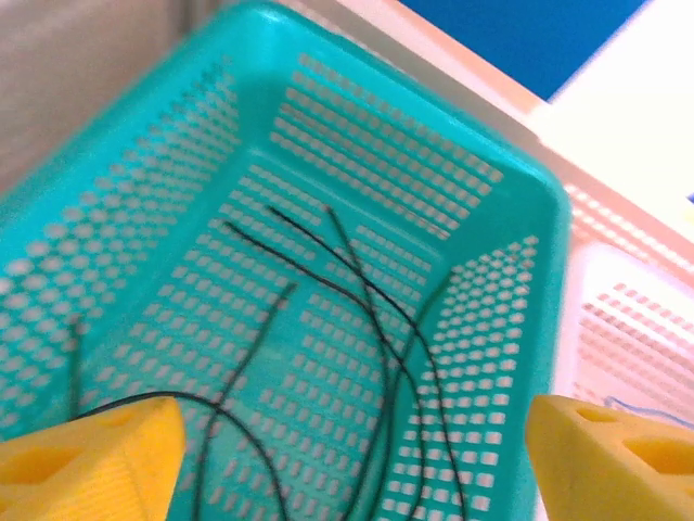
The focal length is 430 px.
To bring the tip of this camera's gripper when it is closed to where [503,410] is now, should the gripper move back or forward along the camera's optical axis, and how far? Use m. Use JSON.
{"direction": "forward", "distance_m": 0.129}

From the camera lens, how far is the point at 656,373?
1.121 ft

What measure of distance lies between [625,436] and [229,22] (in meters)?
0.28

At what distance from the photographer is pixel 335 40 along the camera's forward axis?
0.926ft

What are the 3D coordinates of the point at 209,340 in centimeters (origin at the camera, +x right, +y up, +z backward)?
(-8.9, -5.2, -27.4)

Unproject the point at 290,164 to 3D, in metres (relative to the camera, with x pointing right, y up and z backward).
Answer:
(-0.047, 0.077, -0.347)

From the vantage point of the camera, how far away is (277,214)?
328mm

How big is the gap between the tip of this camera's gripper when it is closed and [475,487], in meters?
0.15

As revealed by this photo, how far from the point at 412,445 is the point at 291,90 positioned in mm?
255

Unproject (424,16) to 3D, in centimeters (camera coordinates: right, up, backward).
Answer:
(5.3, 16.7, -29.0)

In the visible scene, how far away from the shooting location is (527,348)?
0.773 feet

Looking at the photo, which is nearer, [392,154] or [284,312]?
[284,312]

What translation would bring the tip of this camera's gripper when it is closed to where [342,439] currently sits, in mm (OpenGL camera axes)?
(-5, -81, -181)

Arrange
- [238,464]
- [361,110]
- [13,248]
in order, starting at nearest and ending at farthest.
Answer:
[13,248]
[238,464]
[361,110]

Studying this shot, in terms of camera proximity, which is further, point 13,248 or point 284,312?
point 284,312

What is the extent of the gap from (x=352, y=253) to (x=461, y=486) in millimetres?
179

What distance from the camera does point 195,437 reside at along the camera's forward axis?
247 millimetres

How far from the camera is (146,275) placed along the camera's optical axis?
0.892 feet

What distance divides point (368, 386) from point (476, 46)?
0.807 ft

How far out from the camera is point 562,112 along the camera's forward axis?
300mm

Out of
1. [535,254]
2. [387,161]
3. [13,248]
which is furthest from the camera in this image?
[387,161]

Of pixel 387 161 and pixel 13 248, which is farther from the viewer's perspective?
pixel 387 161

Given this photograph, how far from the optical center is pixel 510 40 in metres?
0.28

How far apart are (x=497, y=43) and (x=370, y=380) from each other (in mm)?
244

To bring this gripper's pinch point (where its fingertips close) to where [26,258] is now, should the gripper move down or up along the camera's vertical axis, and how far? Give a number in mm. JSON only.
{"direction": "up", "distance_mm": 35}

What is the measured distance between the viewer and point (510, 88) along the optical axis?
303mm
